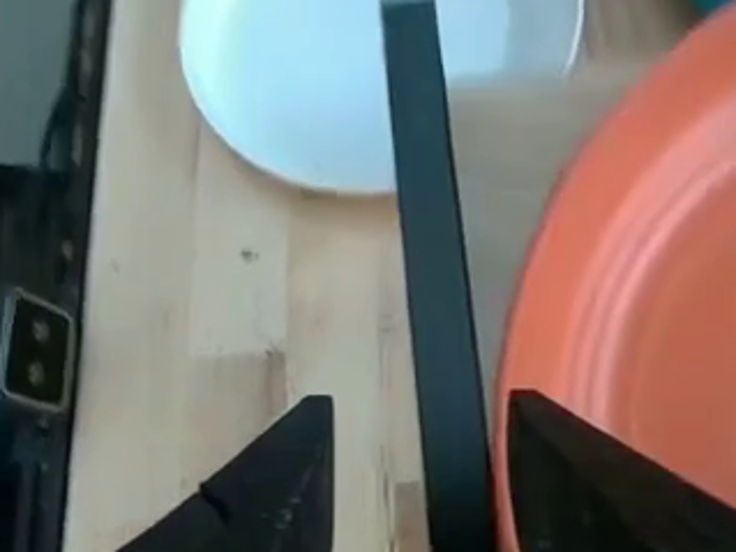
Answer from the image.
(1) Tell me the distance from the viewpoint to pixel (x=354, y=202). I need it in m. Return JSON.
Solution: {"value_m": 0.343}
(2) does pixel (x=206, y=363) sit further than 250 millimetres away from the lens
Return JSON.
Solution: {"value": true}
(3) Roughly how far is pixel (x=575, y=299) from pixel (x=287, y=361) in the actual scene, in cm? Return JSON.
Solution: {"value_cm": 19.4}
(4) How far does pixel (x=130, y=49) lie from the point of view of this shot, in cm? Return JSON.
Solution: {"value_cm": 39.1}
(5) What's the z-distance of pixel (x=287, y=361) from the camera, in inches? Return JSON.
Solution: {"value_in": 12.6}
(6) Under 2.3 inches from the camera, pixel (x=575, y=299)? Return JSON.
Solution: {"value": false}
